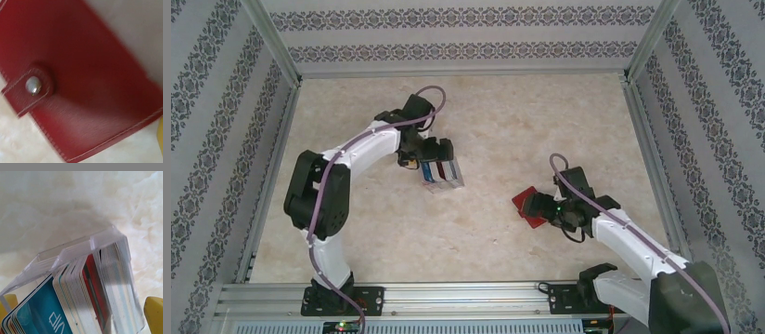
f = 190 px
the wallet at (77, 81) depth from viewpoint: 11.1 centimeters
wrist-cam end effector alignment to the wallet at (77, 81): 0.2 centimeters right / 1.0 centimeters up
